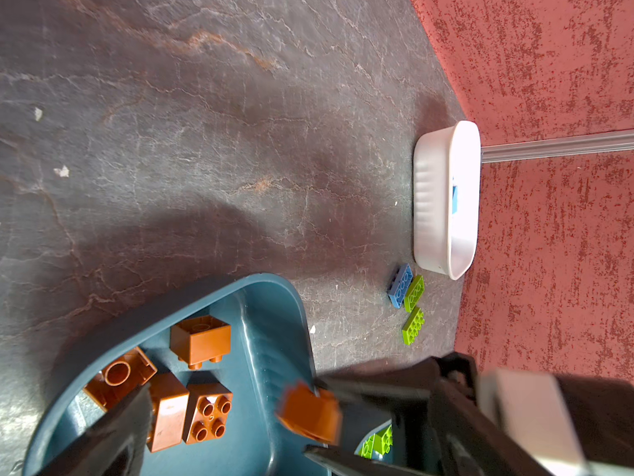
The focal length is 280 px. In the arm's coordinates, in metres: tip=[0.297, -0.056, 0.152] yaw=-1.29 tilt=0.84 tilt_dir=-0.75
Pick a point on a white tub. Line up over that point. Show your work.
White tub: pixel (449, 148)
Going straight down, the gripper lands at: (142, 303)
Gap right in the picture ≈ 0.412 m
Gap up in the picture ≈ 0.151 m
Picture right, in the arm's axes = (cos(yaw), sin(yaw)) = (cos(-1.29), sin(-1.29)) = (0.277, -0.961)
Picture up, in the arm's axes = (-sin(yaw), cos(yaw)) = (0.961, 0.277)
Move = gap right × picture right + gap up × picture up = 0.412 × (0.277, -0.961) + 0.151 × (0.961, 0.277) = (0.259, -0.354) m
Target = tip + move = (0.297, -0.056) + (0.259, -0.354) = (0.556, -0.410) m
Distance to move = √(0.259² + (-0.354)²) = 0.439 m
Lined up to begin with (within 0.02 m)? 0.439 ≥ 0.02, so no
